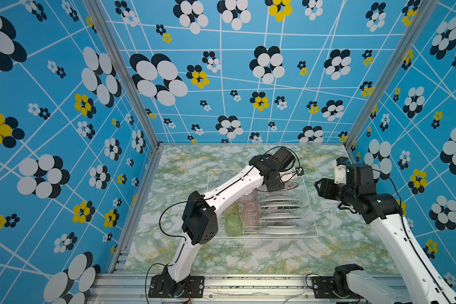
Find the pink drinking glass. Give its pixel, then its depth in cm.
(248, 215), 82.2 cm
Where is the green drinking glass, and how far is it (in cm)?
(233, 229), 79.5 cm
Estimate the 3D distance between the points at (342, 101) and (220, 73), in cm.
64.4
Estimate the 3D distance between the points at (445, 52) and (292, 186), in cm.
71.2
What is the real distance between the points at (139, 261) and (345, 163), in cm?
87.1
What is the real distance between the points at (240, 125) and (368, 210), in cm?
81.7
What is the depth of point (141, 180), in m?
1.112
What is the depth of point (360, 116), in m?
1.089
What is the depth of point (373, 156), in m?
1.038
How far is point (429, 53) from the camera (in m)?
0.728
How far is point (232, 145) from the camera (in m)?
1.244
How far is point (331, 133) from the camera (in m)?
1.205
